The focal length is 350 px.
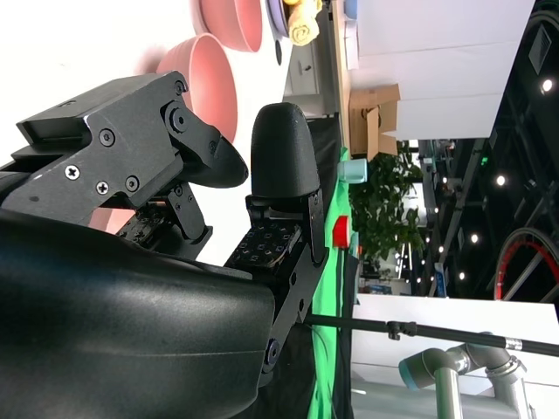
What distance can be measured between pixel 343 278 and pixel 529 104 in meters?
3.504

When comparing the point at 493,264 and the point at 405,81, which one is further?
the point at 493,264

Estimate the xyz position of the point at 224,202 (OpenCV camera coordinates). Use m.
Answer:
(-0.084, -0.014, 0.509)

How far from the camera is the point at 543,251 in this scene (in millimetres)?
3366

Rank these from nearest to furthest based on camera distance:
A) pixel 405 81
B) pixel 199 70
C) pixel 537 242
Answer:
pixel 199 70 < pixel 405 81 < pixel 537 242

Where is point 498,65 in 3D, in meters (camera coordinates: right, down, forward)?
(1.268, -0.855, 1.994)

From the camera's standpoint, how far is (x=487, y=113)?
2213 millimetres

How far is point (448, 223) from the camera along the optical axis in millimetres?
4813

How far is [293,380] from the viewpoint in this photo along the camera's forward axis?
84.3cm

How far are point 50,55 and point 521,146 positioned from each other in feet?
14.891

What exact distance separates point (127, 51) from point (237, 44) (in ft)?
0.653

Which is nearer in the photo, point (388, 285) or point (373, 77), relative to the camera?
point (373, 77)

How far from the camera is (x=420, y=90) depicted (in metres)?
2.164

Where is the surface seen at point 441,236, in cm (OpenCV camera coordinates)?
(226.1, 34.6, 485.9)

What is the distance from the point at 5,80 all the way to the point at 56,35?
2.21 inches

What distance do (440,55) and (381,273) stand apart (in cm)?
330.7

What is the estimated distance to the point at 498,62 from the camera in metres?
1.982

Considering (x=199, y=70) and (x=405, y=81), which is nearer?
(x=199, y=70)

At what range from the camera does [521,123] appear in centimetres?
370.3

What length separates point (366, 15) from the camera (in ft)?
6.239

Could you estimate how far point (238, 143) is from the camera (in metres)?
0.563

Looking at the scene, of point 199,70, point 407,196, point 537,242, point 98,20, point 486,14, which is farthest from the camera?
point 407,196

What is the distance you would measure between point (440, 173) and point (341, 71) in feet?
11.726
